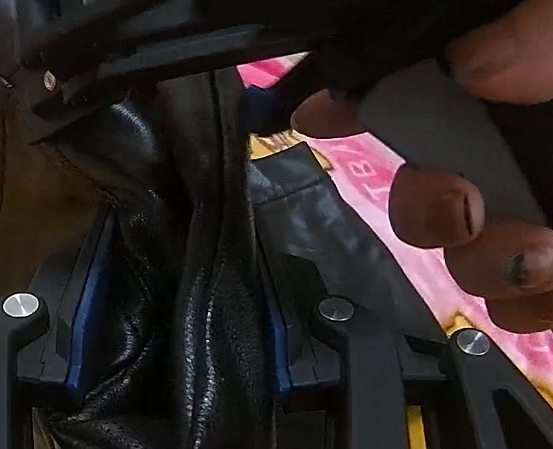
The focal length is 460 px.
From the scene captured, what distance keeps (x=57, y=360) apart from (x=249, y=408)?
1.46 inches

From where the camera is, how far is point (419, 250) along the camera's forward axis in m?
0.51

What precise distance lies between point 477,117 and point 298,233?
279 millimetres

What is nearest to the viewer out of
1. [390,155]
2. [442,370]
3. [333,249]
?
[442,370]

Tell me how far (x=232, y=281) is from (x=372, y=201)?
481 millimetres

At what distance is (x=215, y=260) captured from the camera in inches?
3.56

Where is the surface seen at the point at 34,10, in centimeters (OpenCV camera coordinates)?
(-4.1, -3.5, 6.5)

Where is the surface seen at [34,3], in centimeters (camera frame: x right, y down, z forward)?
(-4.1, -3.7, 6.4)

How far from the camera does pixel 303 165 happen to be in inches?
15.76

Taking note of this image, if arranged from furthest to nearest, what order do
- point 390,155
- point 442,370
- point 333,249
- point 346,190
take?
point 390,155 → point 346,190 → point 333,249 → point 442,370

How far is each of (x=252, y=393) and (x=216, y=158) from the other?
0.161ft

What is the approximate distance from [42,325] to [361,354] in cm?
5.4

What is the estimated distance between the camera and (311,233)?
363mm

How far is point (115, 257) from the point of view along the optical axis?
0.10 meters

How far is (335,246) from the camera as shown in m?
0.36

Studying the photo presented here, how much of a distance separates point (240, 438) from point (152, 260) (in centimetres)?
4.2

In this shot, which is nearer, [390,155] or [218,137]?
[218,137]

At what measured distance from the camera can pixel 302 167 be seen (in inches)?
15.74

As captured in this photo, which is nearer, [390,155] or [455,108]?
[455,108]

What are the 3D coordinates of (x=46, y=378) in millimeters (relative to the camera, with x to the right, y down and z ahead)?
(-35, 27, 65)

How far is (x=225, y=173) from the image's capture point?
9.6cm

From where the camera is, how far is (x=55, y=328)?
2.92 inches

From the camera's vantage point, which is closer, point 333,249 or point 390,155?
point 333,249
